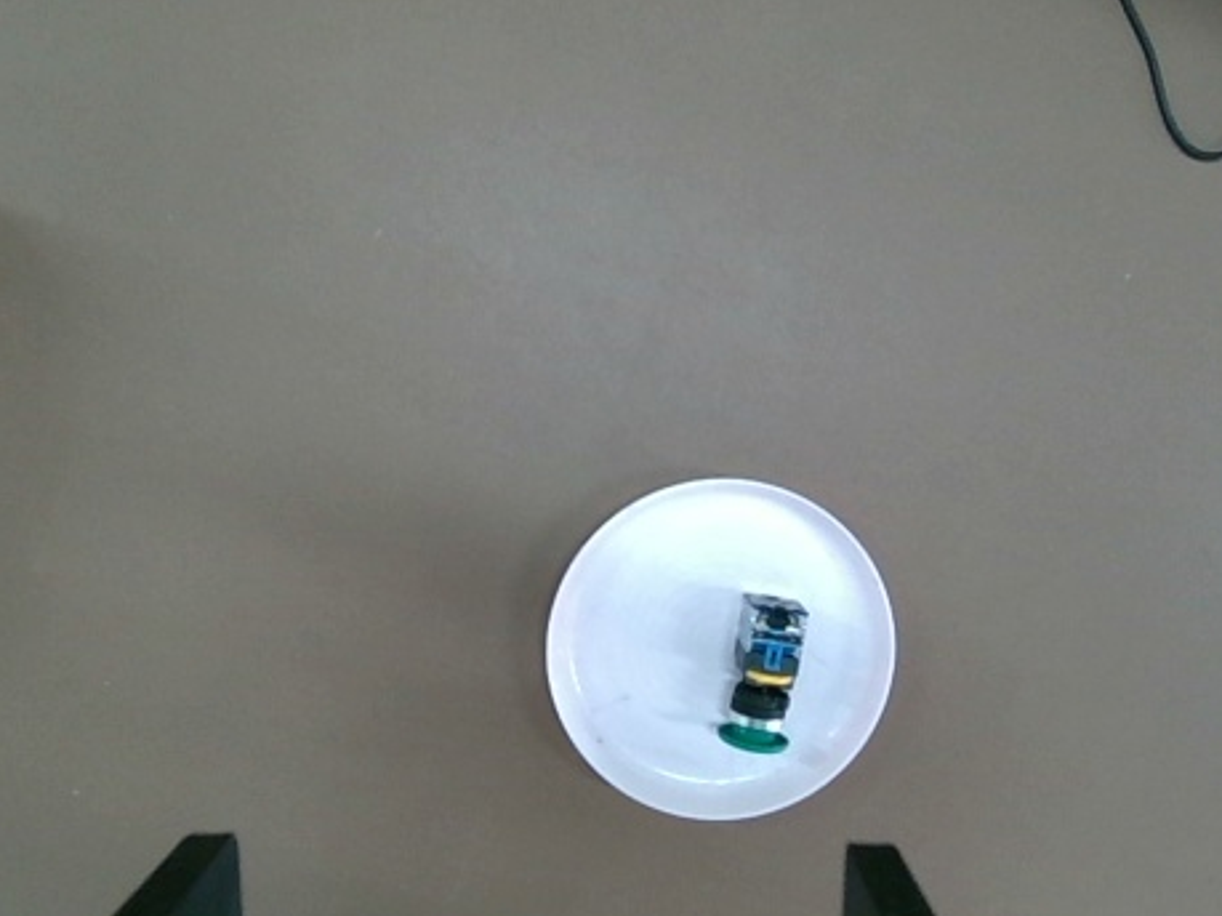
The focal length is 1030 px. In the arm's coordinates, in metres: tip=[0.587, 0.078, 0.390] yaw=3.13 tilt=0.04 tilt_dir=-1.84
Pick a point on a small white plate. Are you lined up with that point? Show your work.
Small white plate: at (650, 595)
Going straight down, the gripper lands at: (584, 549)
Error right in the image ≈ 0.035 m
Error up in the image ≈ -0.027 m
Image right, in the arm's axes = (cos(yaw), sin(yaw)) = (cos(3.13), sin(3.13)) = (-1.000, 0.012)
Image up, in the arm's axes = (-sin(yaw), cos(yaw)) = (-0.012, -1.000)
Move = error right × image right + error up × image up = 0.035 × (-1.000, 0.012) + (-0.027) × (-0.012, -1.000) = (-0.035, 0.027) m
New position = tip + move = (0.587, 0.078) + (-0.035, 0.027) = (0.552, 0.105) m
Length of the move = √((-0.035)² + 0.027²) = 0.044 m
Lined up (within 0.02 m)? 0.044 ≥ 0.02, so no
